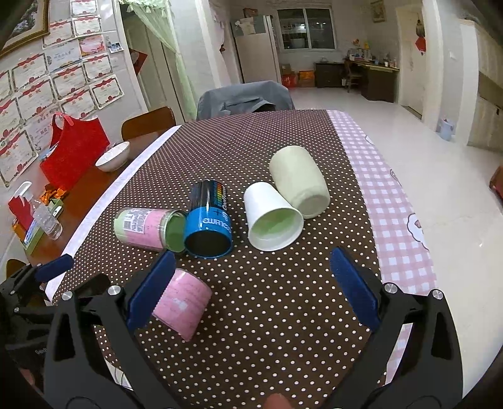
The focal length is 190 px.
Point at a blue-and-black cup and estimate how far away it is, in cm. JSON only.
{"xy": [209, 220], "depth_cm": 24.2}
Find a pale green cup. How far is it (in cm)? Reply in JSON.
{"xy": [299, 181], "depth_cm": 26.5}
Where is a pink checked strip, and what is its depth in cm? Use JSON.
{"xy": [393, 204], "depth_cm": 27.5}
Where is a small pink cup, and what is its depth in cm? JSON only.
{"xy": [182, 304], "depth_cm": 17.1}
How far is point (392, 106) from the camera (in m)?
2.605
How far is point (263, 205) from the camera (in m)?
0.242
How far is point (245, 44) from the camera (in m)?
2.838
